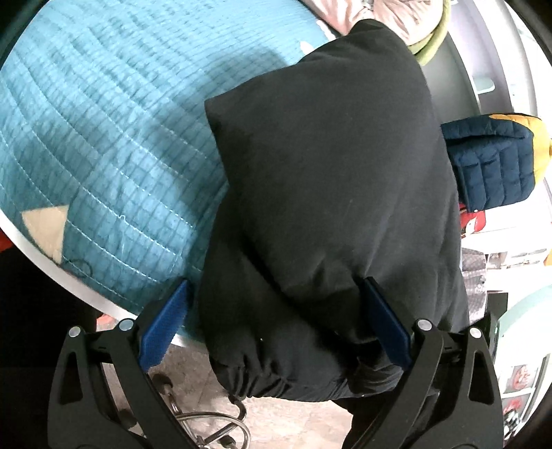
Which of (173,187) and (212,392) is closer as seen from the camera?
(173,187)

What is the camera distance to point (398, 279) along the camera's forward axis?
0.111 meters

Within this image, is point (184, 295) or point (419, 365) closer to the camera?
point (419, 365)

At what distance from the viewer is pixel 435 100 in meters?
0.768

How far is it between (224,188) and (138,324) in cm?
8.5

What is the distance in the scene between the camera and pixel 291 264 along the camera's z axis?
95 millimetres

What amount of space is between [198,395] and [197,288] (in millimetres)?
654

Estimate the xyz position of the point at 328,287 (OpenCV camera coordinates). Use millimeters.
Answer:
(25, 30, 96)

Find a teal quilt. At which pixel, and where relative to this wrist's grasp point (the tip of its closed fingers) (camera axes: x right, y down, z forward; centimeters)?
(104,138), offset (-8.4, -7.6, -5.9)

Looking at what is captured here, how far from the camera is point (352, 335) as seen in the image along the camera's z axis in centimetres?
9.0

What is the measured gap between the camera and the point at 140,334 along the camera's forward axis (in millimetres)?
58

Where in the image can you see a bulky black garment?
[328, 190]

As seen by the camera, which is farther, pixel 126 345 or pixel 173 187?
pixel 173 187

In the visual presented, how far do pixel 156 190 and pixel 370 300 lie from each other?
11.7 centimetres

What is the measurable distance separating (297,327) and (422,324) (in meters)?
0.061

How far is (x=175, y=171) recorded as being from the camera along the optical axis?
99 millimetres

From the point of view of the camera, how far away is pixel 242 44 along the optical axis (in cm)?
13.9

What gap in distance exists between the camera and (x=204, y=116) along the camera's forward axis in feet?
0.365

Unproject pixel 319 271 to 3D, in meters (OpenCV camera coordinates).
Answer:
(0.020, 0.022, 0.095)
